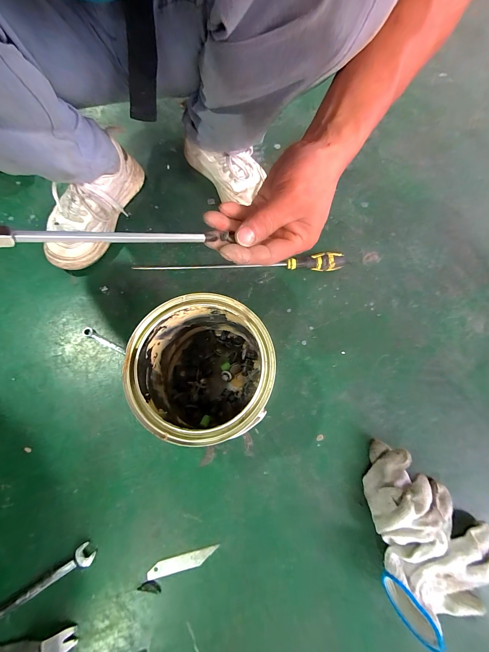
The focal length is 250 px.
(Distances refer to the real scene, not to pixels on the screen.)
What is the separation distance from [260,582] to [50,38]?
0.650 meters

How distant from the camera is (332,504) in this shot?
1.158 ft

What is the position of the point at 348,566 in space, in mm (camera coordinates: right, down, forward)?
(138, 319, 330)

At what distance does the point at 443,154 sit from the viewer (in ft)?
1.885

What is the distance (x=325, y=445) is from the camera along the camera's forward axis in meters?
0.381

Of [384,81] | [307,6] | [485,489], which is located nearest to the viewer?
[307,6]

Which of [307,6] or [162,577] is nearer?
[307,6]

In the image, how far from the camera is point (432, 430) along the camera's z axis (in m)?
0.388

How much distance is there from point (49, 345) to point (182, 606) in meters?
0.423

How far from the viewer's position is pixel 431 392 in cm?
40.6

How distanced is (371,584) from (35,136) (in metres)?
0.666

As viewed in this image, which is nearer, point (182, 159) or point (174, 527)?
point (174, 527)

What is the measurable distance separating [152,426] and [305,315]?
1.019ft

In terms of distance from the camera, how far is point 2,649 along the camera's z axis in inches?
11.77

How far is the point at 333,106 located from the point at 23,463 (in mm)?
583

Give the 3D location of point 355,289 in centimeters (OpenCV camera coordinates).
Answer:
(20.7, -6.8, 46.5)

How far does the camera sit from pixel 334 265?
454 millimetres

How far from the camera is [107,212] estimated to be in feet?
1.475

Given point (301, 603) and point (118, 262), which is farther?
point (118, 262)

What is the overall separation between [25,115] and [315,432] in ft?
1.651

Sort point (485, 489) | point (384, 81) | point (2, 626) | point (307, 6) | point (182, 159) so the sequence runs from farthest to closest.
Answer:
point (182, 159), point (485, 489), point (2, 626), point (384, 81), point (307, 6)

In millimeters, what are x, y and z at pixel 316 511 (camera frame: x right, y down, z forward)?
(102, 261, 350)

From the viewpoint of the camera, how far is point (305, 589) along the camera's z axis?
32.2 cm
